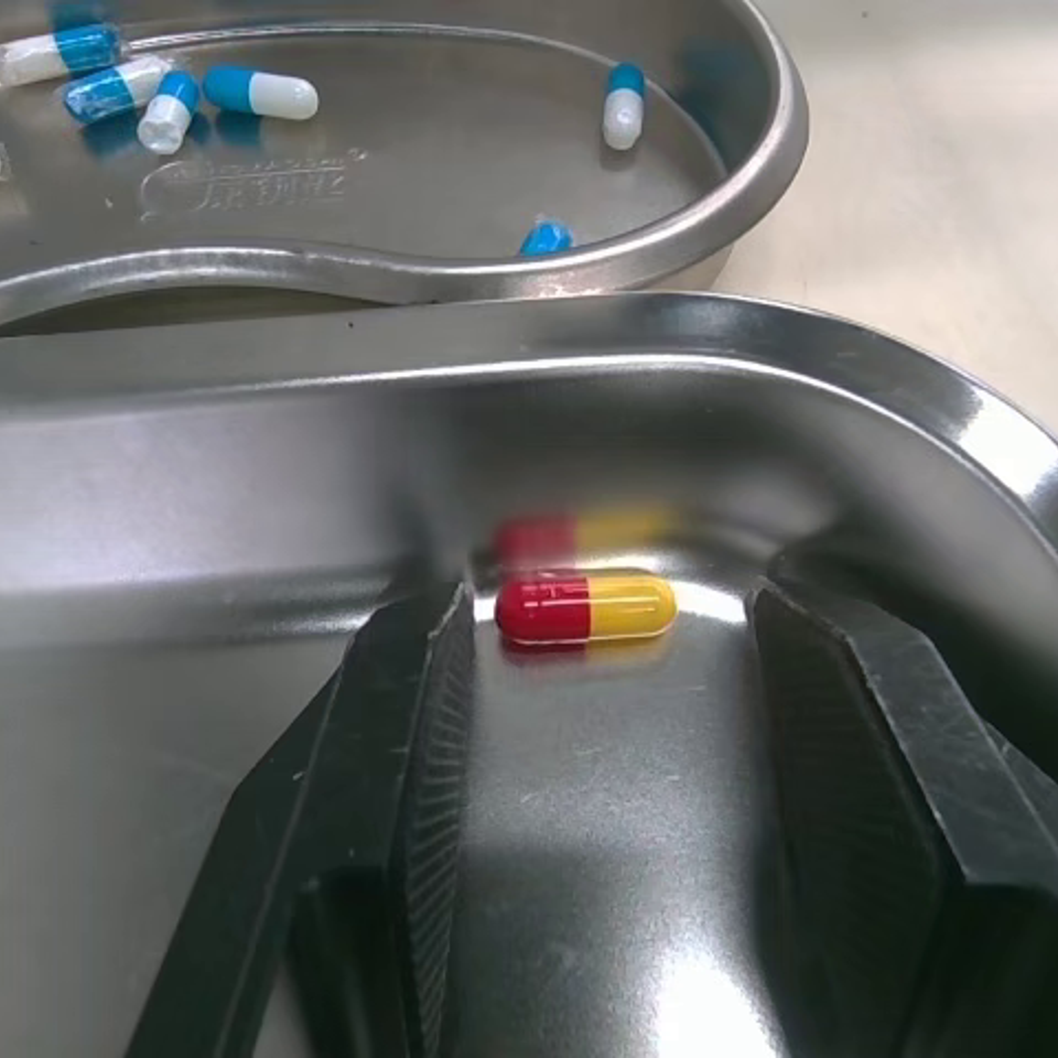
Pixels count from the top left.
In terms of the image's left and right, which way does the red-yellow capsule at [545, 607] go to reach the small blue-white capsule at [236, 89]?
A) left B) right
A
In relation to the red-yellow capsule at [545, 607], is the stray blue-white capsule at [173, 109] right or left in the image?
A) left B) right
A
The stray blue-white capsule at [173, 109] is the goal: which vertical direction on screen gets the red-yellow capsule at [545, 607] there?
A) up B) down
A
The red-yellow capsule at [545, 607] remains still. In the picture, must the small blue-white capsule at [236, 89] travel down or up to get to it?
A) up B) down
B
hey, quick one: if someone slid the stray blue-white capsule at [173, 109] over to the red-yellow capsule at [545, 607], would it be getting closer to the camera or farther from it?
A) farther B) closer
B
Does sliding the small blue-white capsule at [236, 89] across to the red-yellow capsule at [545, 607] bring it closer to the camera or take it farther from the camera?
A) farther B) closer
B
